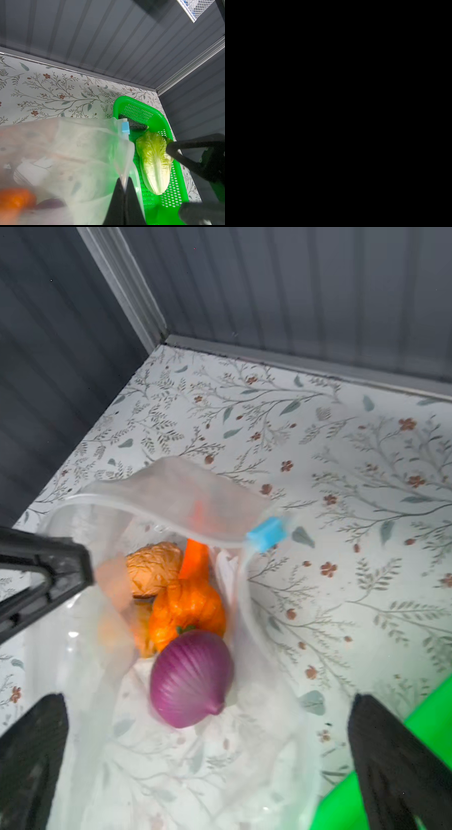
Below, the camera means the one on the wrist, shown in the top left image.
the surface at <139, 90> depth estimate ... 68 centimetres
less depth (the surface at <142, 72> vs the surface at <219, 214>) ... the surface at <219, 214>
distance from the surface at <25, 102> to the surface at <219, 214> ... 41 centimetres
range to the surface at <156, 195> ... 43 centimetres
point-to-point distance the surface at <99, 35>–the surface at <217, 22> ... 48 centimetres
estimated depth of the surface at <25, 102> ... 35 centimetres
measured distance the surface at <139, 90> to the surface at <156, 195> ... 46 centimetres
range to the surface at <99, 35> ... 43 centimetres
